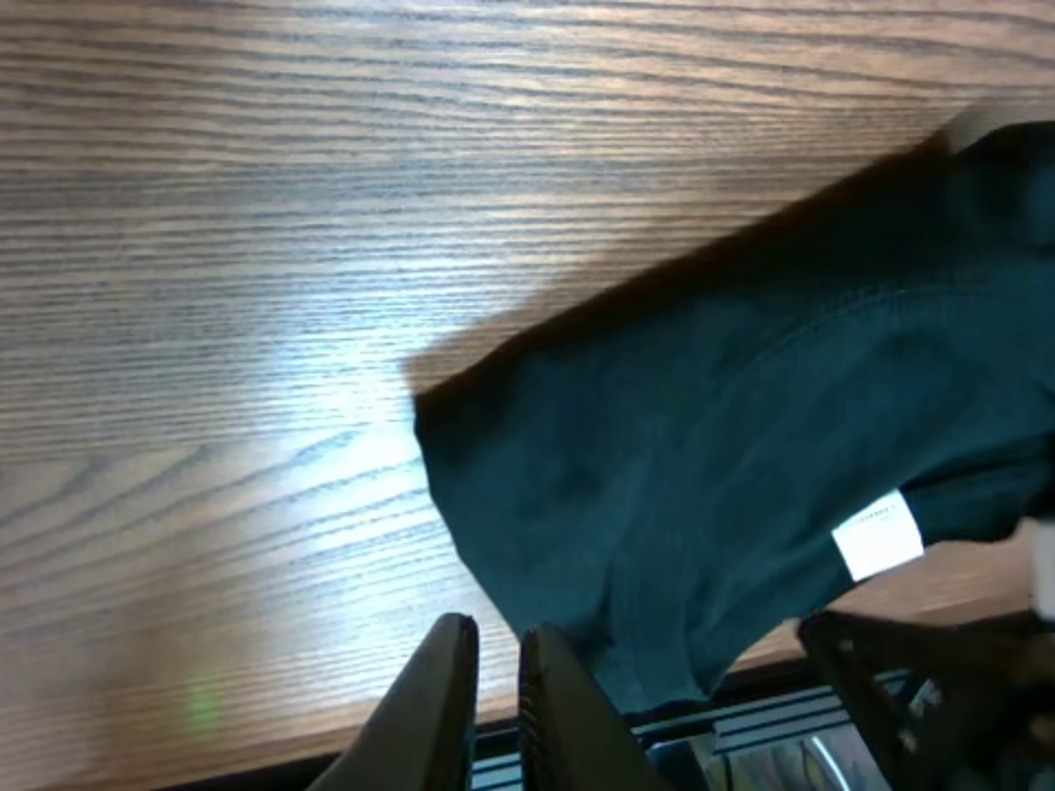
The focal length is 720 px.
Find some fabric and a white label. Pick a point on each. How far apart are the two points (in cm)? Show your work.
Fabric: at (933, 341), depth ≈ 20.9 cm
White label: at (880, 537), depth ≈ 24.0 cm
Gap in the image plane ≈ 6.4 cm
Depth gap = 24.0 − 20.9 = 3.1 cm
Distance = √(gap in the image plane² + depth gap²) = √(6.4² + 3.1²) = 7.1 cm
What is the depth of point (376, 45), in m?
0.179
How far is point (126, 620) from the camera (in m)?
0.274
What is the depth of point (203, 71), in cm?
17.4
